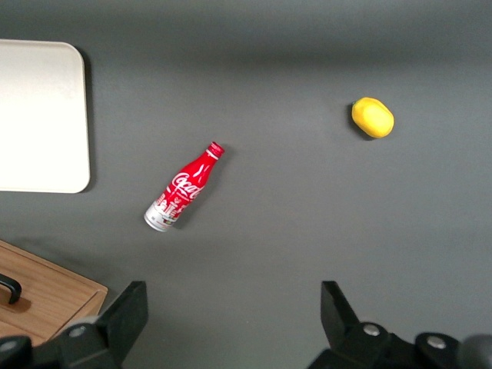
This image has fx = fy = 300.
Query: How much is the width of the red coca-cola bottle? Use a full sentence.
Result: Side to side, the width of the red coca-cola bottle is about 5.4 centimetres.
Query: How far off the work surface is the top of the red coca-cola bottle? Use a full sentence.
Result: The top of the red coca-cola bottle is 4.1 centimetres above the work surface.
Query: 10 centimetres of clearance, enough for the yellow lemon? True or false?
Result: True
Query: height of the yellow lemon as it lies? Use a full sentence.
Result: As it sits, the yellow lemon is 4.6 centimetres tall.
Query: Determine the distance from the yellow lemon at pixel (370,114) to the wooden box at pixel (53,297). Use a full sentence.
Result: The yellow lemon at pixel (370,114) and the wooden box at pixel (53,297) are 64.4 centimetres apart.
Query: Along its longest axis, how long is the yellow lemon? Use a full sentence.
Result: Lengthwise, the yellow lemon comes in at around 7.8 centimetres.
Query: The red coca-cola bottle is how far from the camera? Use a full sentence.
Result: The camera sees the red coca-cola bottle at a depth of 52.9 centimetres.
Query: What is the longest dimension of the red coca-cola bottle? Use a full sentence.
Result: The maximum extent of the red coca-cola bottle is roughly 19.4 centimetres.
